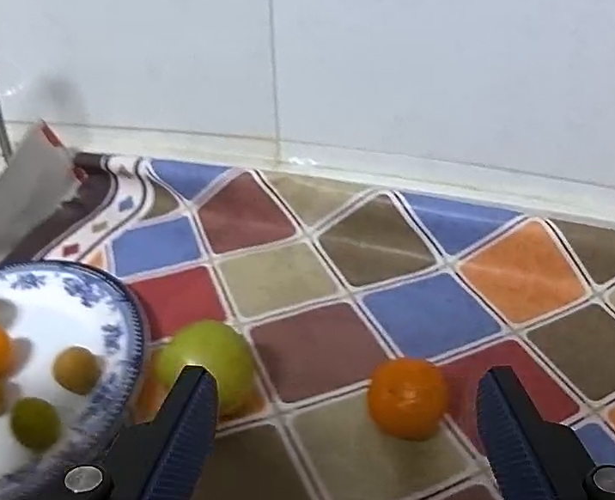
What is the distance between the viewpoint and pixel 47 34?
0.434 metres

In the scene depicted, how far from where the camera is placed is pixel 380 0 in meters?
0.326

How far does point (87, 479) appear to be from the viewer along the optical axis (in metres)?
0.076

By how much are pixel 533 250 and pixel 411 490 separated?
7.59 inches

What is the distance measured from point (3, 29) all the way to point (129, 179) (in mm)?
227

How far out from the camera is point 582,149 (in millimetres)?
332

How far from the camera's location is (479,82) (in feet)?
1.096

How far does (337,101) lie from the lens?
380 mm

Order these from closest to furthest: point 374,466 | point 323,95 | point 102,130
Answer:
point 374,466
point 323,95
point 102,130

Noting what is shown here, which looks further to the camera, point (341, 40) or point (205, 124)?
point (205, 124)

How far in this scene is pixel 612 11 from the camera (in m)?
0.272

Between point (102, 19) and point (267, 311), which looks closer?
point (267, 311)

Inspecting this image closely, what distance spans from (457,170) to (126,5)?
300 mm

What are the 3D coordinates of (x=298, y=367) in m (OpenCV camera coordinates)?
(-0.006, 0.067, 0.300)

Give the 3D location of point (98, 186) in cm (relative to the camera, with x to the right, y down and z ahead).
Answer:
(-19.8, -5.8, 47.2)

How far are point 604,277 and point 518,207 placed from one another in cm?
8.0

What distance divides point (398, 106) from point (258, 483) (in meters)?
0.265

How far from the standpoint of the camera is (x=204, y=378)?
115mm

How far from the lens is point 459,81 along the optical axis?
0.339 meters

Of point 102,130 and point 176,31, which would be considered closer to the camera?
point 176,31

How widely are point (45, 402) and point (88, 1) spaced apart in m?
0.336

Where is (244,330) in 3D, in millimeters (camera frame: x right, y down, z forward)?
(-39, 50, 326)

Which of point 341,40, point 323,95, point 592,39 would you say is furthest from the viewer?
point 323,95
